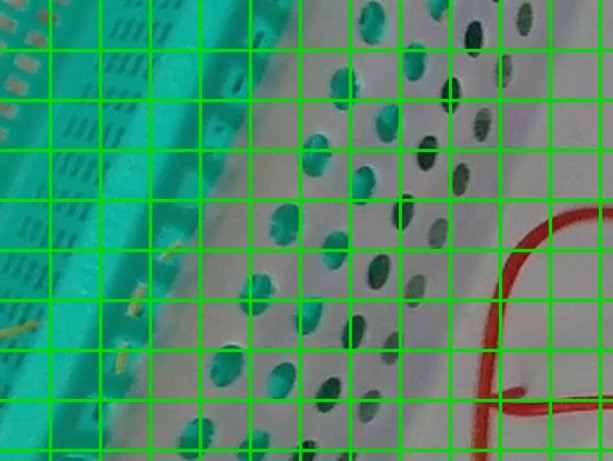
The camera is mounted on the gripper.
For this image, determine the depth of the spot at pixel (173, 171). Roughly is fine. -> 5 inches.
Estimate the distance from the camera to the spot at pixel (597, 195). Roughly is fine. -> 7 inches.
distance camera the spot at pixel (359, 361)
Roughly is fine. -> 7 inches.
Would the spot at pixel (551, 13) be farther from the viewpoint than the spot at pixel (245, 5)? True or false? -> True.
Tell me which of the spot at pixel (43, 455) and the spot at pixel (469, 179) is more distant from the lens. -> The spot at pixel (469, 179).
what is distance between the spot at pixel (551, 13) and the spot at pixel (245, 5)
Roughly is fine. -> 4 inches.
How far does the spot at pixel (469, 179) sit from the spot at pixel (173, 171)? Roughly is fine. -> 4 inches.
